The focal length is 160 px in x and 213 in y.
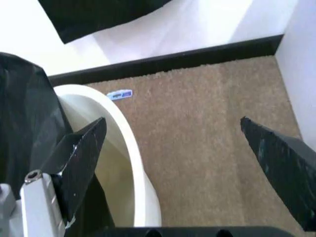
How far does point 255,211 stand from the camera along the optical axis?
1.203 feet

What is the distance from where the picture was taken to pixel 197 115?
46.3 cm

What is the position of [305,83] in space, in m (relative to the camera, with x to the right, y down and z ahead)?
(0.339, -0.062, 0.358)

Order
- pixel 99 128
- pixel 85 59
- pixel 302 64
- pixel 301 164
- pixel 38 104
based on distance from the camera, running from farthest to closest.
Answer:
pixel 85 59
pixel 302 64
pixel 38 104
pixel 99 128
pixel 301 164

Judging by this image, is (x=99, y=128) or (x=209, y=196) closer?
(x=99, y=128)

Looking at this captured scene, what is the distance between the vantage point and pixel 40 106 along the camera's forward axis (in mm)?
225

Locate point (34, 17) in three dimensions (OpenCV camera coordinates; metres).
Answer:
(-0.308, -0.195, 0.401)

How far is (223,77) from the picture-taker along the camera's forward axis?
0.474 m

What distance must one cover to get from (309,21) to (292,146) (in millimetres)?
402

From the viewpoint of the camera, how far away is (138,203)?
6.28 inches

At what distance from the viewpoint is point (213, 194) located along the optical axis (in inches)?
15.57

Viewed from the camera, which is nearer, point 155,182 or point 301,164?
point 301,164

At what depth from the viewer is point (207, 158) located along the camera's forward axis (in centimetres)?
42.4

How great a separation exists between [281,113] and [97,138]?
48.4cm

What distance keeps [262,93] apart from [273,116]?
0.182 ft

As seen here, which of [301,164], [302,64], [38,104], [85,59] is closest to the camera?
[301,164]

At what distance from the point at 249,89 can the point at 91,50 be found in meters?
0.467

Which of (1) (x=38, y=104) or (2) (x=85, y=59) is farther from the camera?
(2) (x=85, y=59)

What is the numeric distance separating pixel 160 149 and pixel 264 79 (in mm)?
331

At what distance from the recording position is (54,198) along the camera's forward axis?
0.066m

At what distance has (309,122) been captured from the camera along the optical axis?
1.166 ft

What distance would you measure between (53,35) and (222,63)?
1.603 feet

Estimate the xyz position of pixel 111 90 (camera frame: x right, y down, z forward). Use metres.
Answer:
(-0.152, -0.076, 0.542)
